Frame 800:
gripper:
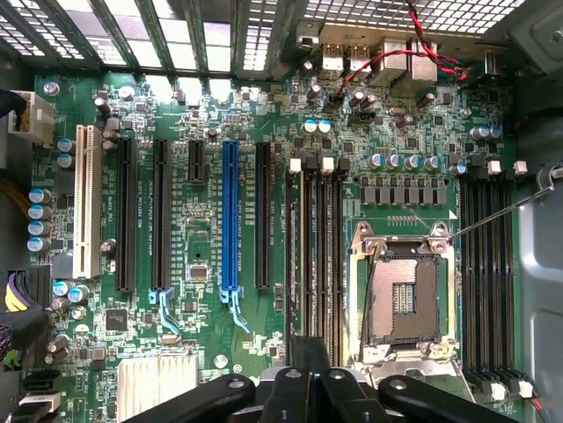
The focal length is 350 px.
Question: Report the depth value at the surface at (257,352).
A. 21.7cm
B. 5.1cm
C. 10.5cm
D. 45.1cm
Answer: A

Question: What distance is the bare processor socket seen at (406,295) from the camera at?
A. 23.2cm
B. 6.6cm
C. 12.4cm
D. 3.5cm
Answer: A

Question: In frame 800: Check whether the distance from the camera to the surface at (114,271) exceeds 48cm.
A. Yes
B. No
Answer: B

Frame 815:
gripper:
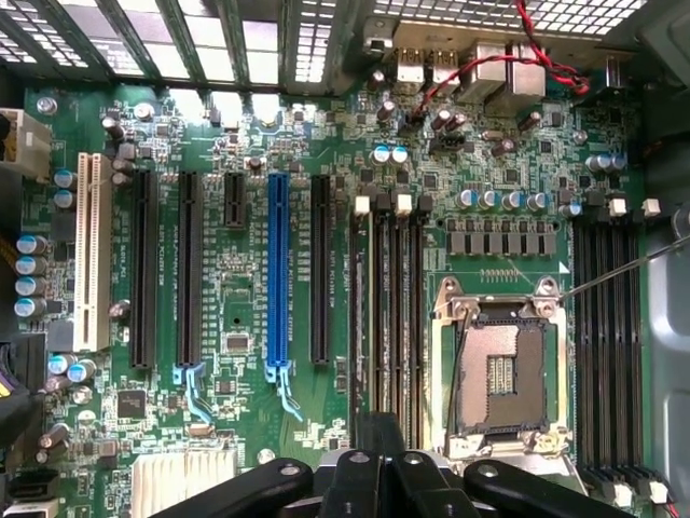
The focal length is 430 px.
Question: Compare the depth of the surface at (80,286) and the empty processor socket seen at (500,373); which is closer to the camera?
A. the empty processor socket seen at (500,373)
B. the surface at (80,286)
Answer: B

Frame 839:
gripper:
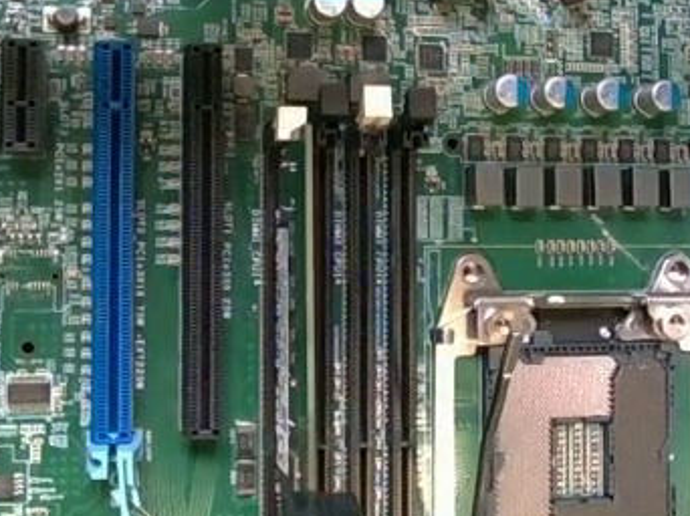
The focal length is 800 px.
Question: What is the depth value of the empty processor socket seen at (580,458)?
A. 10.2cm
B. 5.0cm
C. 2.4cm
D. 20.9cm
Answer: D

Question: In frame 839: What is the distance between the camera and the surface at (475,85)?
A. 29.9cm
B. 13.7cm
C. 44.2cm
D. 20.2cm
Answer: D

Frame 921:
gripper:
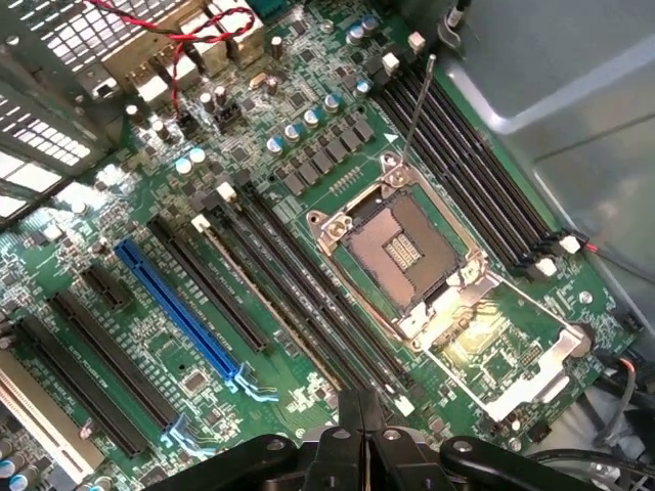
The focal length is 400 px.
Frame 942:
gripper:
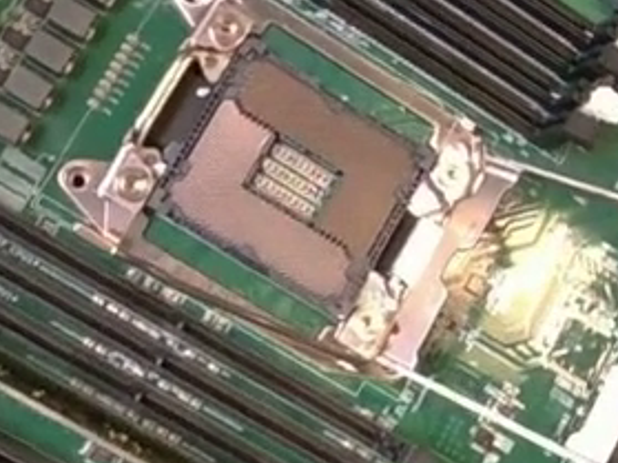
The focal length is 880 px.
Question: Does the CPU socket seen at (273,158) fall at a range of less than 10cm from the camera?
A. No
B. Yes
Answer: A

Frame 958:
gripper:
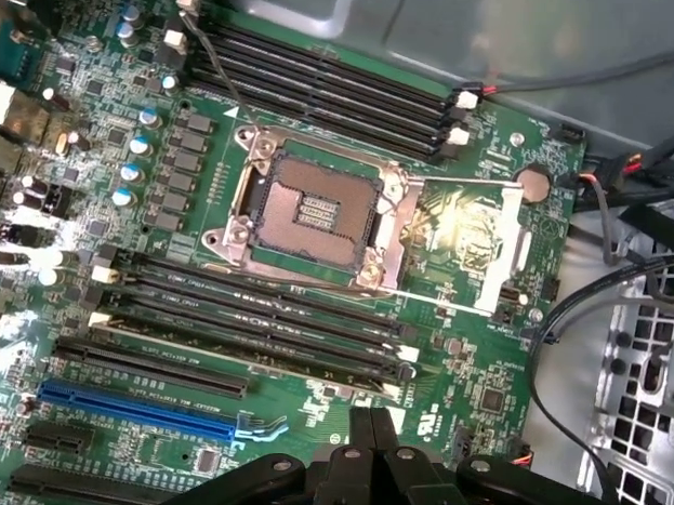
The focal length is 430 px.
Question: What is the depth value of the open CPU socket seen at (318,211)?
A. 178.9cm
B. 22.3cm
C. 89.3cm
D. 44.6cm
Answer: B

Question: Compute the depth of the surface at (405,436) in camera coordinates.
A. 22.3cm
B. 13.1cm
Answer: A

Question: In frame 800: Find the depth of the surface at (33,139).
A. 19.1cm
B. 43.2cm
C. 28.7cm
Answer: A

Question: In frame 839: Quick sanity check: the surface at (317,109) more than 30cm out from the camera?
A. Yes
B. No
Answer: B

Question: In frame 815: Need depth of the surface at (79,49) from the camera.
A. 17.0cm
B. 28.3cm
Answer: A

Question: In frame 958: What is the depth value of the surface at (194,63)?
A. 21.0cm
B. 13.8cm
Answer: A

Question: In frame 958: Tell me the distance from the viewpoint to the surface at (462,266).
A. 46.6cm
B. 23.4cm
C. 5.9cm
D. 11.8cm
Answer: B

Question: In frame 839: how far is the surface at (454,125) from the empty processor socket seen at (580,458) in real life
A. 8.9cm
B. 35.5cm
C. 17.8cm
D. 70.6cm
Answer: A

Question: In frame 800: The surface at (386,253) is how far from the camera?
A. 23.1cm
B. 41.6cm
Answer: A

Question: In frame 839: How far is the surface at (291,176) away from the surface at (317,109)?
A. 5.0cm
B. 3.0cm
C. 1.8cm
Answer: C

